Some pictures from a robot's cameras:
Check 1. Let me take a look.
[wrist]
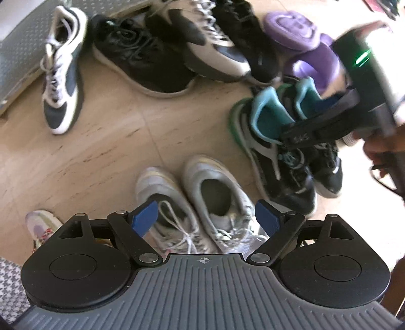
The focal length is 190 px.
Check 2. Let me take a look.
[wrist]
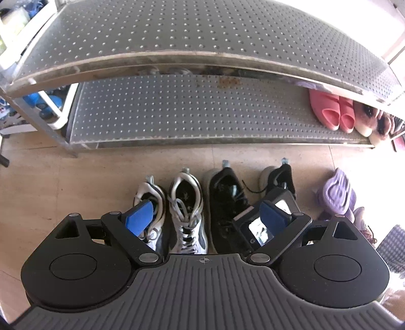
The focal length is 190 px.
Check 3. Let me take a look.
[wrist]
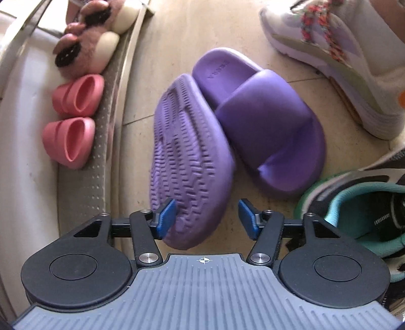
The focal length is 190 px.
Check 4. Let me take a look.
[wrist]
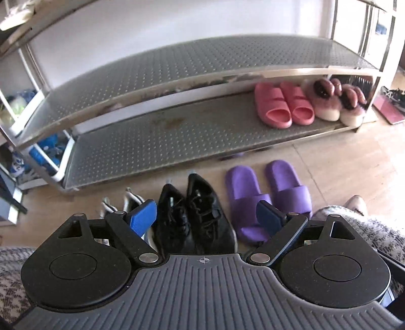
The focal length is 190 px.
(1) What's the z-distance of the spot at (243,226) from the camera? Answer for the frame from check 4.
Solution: 17.3 inches.
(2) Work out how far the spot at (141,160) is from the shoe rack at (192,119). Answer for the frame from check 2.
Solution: I get 6.6 inches.
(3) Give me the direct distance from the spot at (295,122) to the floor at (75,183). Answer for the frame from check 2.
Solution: Approximately 26.1 inches.
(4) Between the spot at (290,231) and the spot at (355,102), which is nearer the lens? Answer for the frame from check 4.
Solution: The spot at (290,231), I think.
